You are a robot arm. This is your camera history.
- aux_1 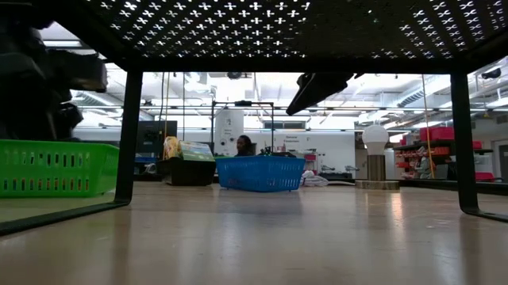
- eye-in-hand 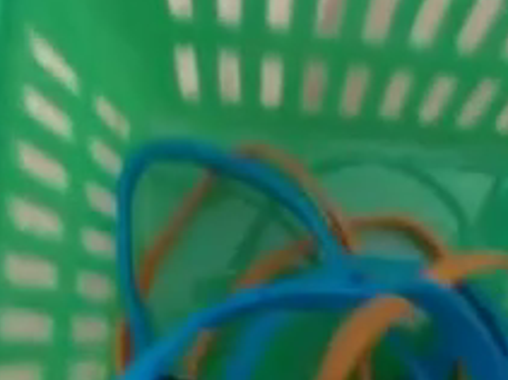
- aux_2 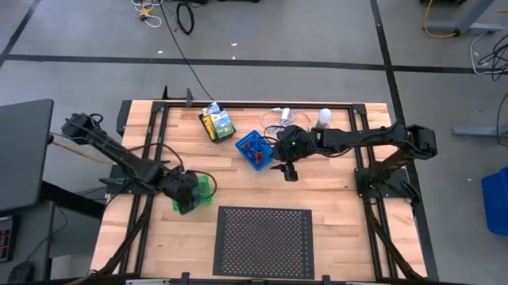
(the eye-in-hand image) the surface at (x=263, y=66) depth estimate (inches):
5.0
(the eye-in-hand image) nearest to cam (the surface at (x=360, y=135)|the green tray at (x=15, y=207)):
green tray at (x=15, y=207)
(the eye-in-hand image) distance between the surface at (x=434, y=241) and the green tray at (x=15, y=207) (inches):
2.9
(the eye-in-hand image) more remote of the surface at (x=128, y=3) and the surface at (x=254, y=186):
surface at (x=254, y=186)
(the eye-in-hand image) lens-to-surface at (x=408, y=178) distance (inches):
5.7
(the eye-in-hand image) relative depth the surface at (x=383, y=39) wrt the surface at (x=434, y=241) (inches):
-0.9
